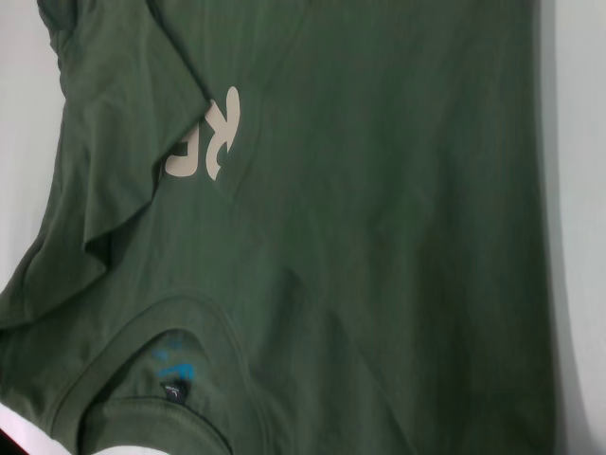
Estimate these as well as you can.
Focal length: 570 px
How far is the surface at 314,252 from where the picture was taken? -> around 261mm
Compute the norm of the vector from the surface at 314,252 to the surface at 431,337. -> around 71mm
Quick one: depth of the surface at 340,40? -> around 254mm
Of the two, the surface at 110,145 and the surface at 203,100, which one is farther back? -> the surface at 110,145
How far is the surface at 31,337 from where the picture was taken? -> around 443mm
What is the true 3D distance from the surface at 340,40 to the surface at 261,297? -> around 129mm
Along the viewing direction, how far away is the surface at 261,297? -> around 290mm
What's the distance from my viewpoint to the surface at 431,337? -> around 212mm
